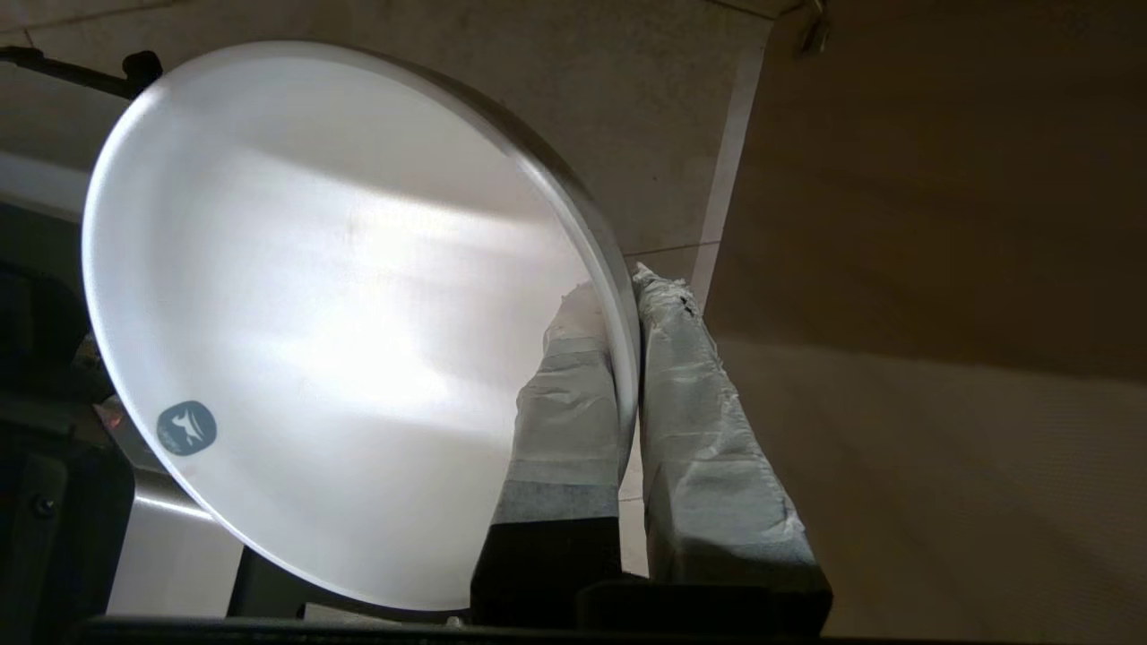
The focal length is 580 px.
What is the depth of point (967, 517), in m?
0.207
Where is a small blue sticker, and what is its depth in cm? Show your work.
Position in the image: (185, 428)
Endpoints: (176, 405), (196, 451)
Size in the image = sqrt((196 - 176)^2 + (451 - 405)^2) = 50 px
Actual size ≈ 1.1 cm
Distance = focal length * actual size / size in the image = 580 * 1.1 / 50 = 12.8 cm
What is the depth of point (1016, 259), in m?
0.203
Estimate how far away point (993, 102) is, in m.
0.228
